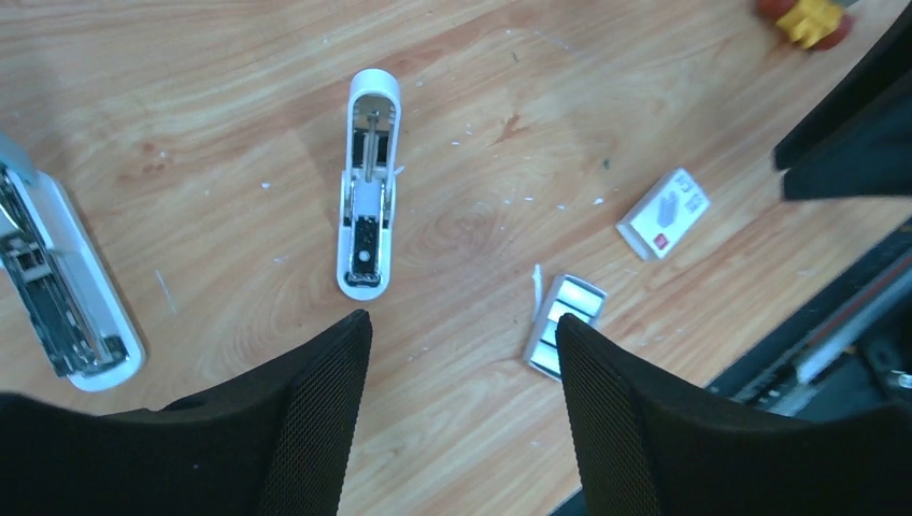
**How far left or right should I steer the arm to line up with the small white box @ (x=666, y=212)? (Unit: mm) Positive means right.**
122

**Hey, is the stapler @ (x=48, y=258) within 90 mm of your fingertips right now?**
no

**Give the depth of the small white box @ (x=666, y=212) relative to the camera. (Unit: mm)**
283

